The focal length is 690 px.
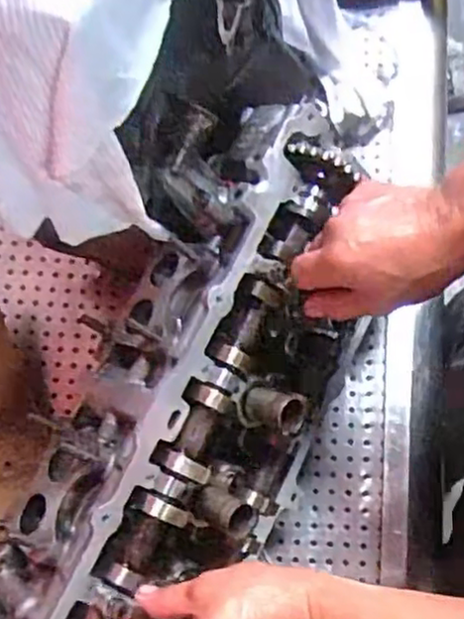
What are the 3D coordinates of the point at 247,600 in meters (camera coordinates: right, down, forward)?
(0.009, 0.177, 0.401)

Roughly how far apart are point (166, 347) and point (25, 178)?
0.15m

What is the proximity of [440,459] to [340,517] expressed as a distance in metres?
0.12

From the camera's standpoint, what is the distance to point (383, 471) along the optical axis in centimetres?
63.9

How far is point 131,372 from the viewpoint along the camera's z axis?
1.738 ft

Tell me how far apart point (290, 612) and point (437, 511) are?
32.1 cm

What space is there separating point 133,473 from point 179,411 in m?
0.05

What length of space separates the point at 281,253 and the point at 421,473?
30.2cm

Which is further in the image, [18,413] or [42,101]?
[18,413]

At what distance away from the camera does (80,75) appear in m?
0.38

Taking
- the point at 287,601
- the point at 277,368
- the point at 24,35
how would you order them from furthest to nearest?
the point at 277,368 → the point at 287,601 → the point at 24,35

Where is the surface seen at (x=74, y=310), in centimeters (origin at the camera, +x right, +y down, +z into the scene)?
(-16.2, 0.4, 73.4)

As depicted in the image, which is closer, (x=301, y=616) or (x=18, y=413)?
(x=301, y=616)

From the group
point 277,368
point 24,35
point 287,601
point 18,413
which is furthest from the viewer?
point 18,413

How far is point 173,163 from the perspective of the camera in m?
0.52

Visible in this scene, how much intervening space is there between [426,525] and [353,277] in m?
0.34

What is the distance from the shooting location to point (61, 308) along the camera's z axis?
0.73m

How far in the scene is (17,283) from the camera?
741mm

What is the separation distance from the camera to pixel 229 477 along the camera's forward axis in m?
0.55

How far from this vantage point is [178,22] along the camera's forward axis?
18.98 inches

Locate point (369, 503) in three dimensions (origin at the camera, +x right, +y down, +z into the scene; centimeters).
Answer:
(13.1, 18.5, 63.0)

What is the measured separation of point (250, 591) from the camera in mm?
406
